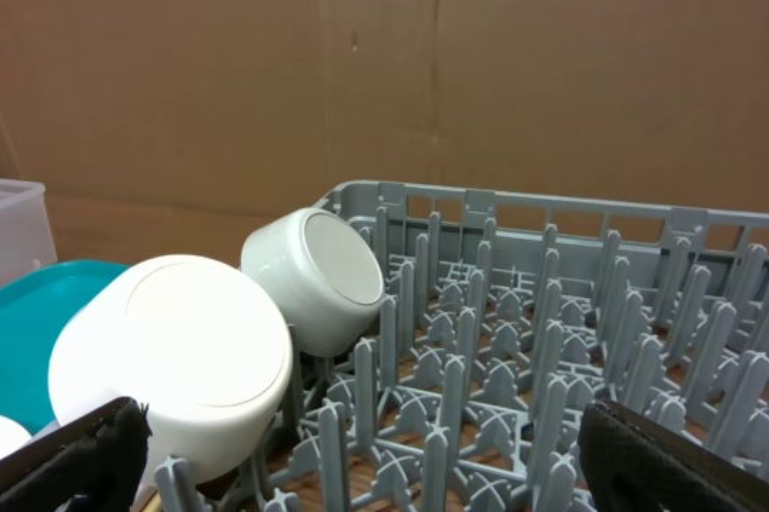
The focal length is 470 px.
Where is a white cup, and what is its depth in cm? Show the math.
Pixel: (174, 341)
Opposite edges: (88, 304), (264, 429)
Apparent span = √((264 − 88)² + (429 − 304)²) = 216 px
True span ≈ 10.3 cm
Distance = focal length × true span / apparent span = 470 × 10.3 / 216 = 22.4 cm
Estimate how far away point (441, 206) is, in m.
0.50
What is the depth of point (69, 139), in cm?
80.0
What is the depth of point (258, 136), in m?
0.67
